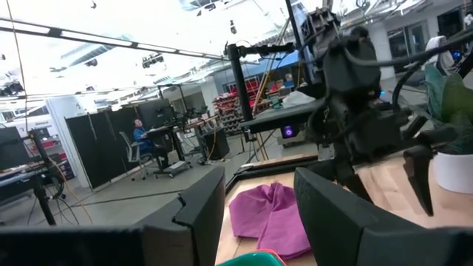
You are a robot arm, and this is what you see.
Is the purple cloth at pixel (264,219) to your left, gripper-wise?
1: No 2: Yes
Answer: 1: No
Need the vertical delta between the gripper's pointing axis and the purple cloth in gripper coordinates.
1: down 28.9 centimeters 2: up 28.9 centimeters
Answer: 1: down 28.9 centimeters
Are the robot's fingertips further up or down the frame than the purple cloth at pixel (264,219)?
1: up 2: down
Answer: 1: up
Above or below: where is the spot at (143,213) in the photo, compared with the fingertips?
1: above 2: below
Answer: 2: below
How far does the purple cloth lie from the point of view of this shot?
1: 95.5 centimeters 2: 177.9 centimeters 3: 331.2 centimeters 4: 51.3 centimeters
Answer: 4: 51.3 centimeters
